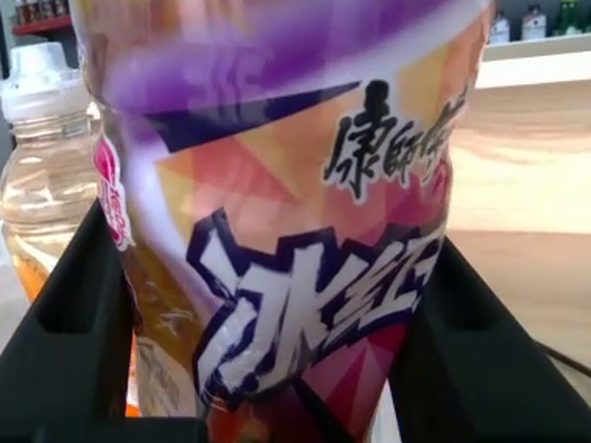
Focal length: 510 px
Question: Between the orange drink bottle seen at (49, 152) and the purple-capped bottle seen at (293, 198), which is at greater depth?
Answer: The farther one is the orange drink bottle.

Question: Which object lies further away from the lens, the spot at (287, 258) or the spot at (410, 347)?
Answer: The spot at (410, 347) sits farther back.

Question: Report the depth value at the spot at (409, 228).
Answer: The spot at (409, 228) sits about 76 mm away.

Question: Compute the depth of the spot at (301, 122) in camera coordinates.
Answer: The depth is 62 mm.

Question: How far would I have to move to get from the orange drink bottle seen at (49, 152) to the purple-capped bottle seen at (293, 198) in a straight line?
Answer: Somewhere around 181 mm.

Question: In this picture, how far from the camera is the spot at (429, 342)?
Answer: 85 mm or so.

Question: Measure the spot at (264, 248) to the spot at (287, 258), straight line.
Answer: Looks like 4 mm.

